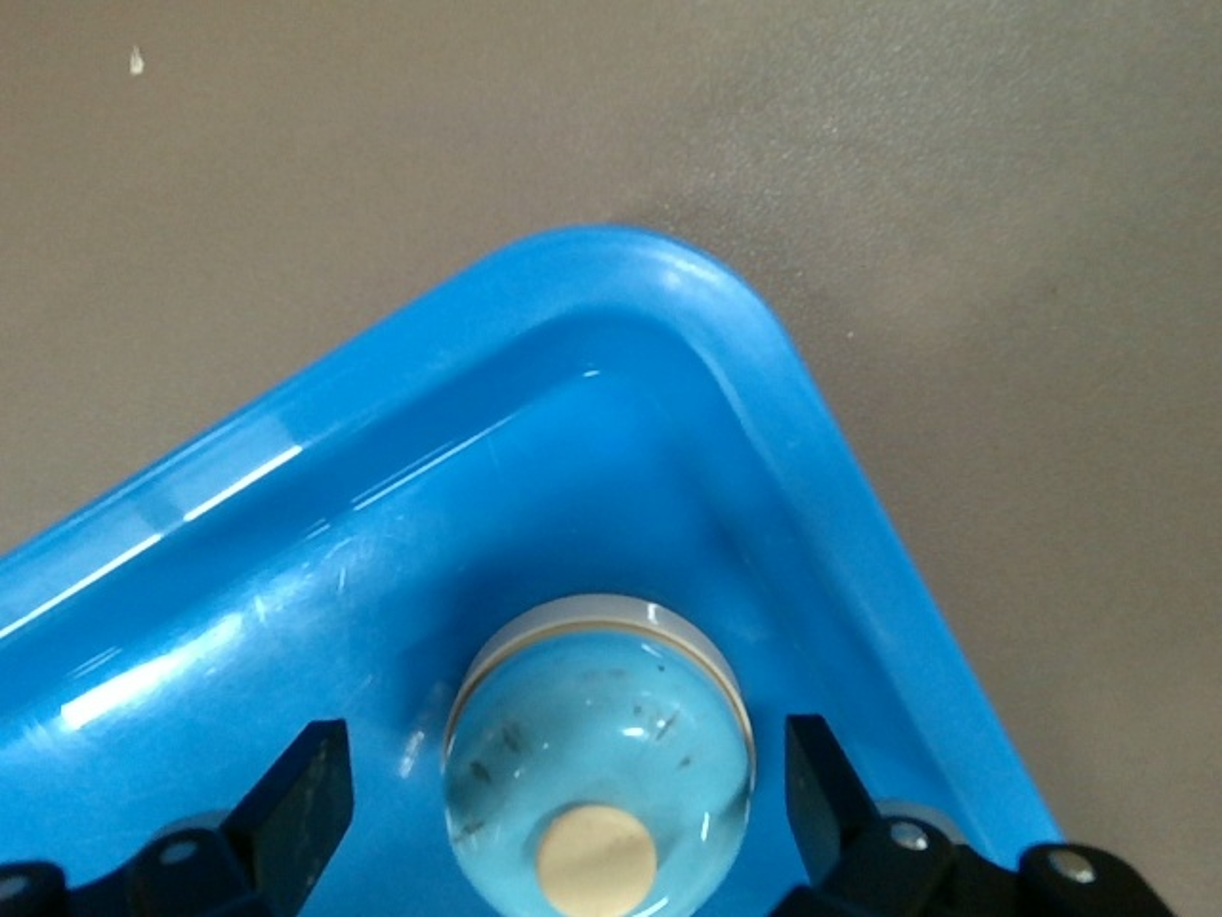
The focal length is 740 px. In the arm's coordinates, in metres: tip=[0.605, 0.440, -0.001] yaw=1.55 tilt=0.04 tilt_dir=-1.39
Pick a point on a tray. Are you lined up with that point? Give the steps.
Tray: pixel (631, 258)
Spot straight below the gripper: (566, 730)
Gap right in the image ≈ 0.016 m
Gap up in the image ≈ 0.097 m
Image right, in the arm's axes = (cos(yaw), sin(yaw)) = (cos(1.55), sin(1.55)) = (0.021, 1.000)
Image up, in the arm's axes = (-sin(yaw), cos(yaw)) = (-1.000, 0.021)
Move = gap right × image right + gap up × image up = 0.016 × (0.021, 1.000) + 0.097 × (-1.000, 0.021) = (-0.097, 0.018) m
New position = tip + move = (0.605, 0.440) + (-0.097, 0.018) = (0.508, 0.458) m
Distance to move = √((-0.097)² + 0.018²) = 0.099 m
Lined up (within 0.02 m)? 0.099 ≥ 0.02, so no
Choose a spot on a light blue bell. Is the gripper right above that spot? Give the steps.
Light blue bell: pixel (608, 688)
Spot straight below the gripper: (566, 730)
Gap right in the image ≈ 0.011 m
Gap up in the image ≈ 0.024 m
Image right, in the arm's axes = (cos(yaw), sin(yaw)) = (cos(1.55), sin(1.55)) = (0.021, 1.000)
Image up, in the arm's axes = (-sin(yaw), cos(yaw)) = (-1.000, 0.021)
Move = gap right × image right + gap up × image up = 0.011 × (0.021, 1.000) + 0.024 × (-1.000, 0.021) = (-0.024, 0.012) m
New position = tip + move = (0.605, 0.440) + (-0.024, 0.012) = (0.581, 0.452) m
Distance to move = √((-0.024)² + 0.012²) = 0.027 m
Lined up (within 0.02 m)? 0.027 ≥ 0.02, so no
